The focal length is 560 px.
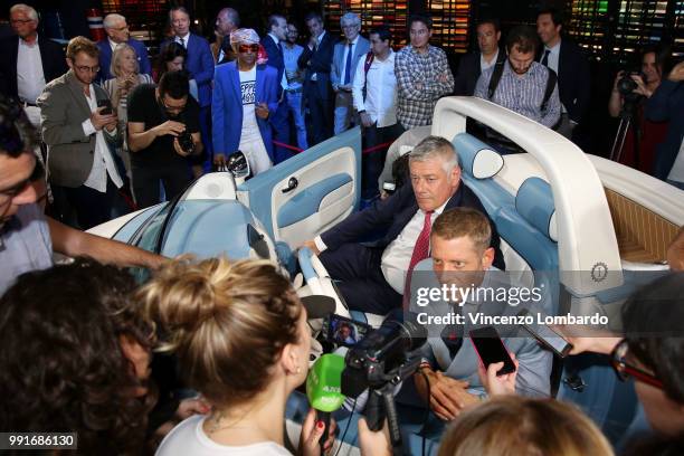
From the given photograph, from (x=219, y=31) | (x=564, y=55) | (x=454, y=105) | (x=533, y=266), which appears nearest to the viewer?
(x=533, y=266)

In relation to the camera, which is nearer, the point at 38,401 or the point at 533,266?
the point at 38,401

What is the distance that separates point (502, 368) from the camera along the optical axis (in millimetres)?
1563

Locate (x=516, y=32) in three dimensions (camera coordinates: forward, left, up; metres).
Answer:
(4.02, -1.25, 1.39)

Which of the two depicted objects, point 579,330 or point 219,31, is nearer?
point 579,330

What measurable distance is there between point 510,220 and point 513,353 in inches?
32.0

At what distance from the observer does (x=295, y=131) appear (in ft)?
21.6

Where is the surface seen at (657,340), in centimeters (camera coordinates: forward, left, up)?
(114, -64, -23)

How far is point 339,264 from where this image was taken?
3023mm

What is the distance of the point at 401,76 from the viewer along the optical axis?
500 cm

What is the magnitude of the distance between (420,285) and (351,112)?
404cm

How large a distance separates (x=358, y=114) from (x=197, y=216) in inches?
141

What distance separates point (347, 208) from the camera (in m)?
3.45

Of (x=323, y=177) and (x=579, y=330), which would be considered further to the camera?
(x=323, y=177)

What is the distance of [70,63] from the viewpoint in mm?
3512

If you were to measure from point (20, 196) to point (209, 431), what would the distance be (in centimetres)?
89

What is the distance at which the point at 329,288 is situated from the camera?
7.12ft

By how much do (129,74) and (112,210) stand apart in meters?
1.03

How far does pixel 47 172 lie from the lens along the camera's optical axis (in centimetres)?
371

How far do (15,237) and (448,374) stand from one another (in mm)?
1501

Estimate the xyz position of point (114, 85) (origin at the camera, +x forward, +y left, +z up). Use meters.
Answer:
(4.17, 1.68, 1.05)

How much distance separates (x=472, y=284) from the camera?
83.2 inches

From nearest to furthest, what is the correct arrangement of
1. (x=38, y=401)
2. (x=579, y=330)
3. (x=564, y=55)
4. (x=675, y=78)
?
(x=38, y=401) → (x=579, y=330) → (x=675, y=78) → (x=564, y=55)
